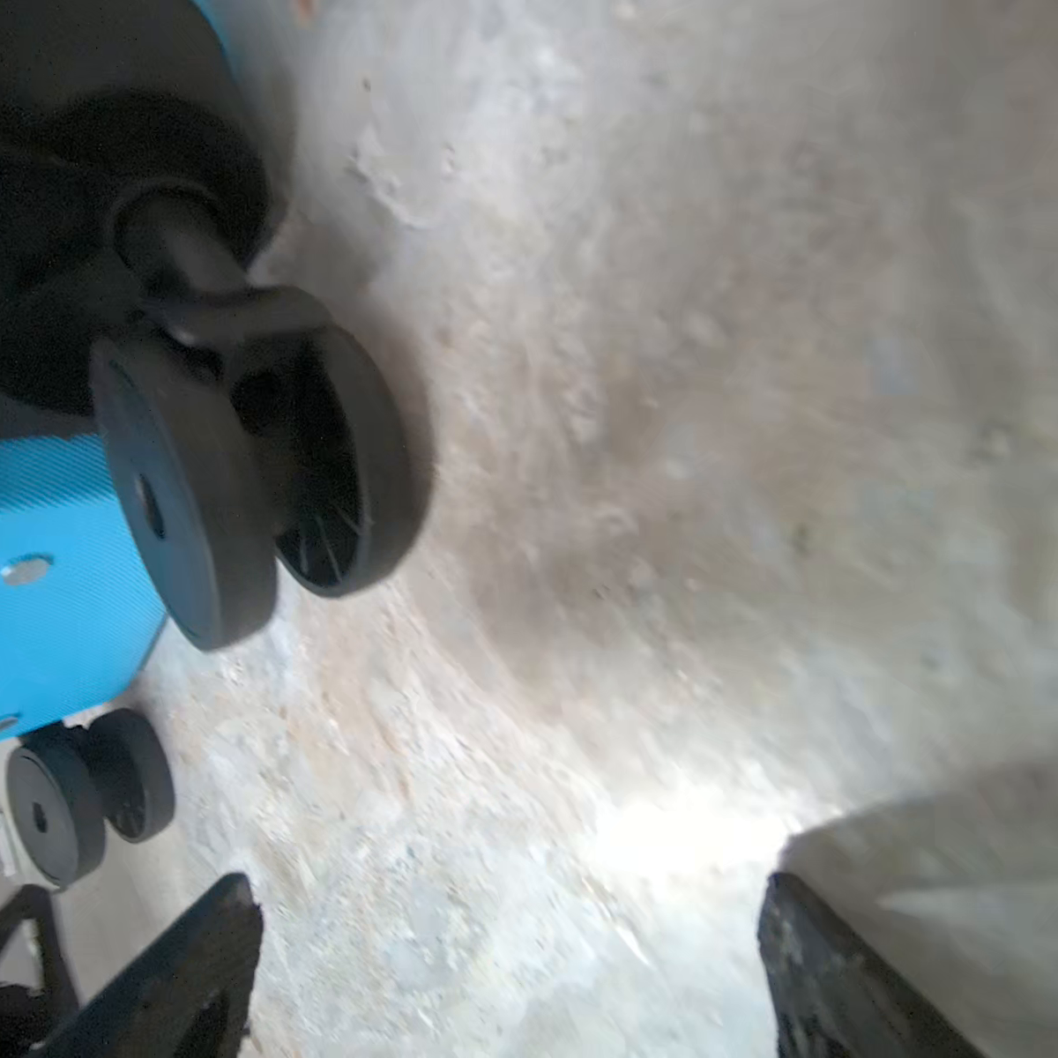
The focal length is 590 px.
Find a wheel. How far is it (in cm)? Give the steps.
Pixel: (122, 747)
Endpoints: (110, 713), (152, 836)
Size in pixels = sqrt((152 - 110)**2 + (836 - 713)**2) = 130 px
Actual size ~ 5.5 cm
Depth = focal length * actual size / size in pixels = 590 * 5.5 / 130 = 25.0 cm
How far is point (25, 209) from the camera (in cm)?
10.6
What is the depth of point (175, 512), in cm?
11.2
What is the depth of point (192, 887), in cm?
27.6
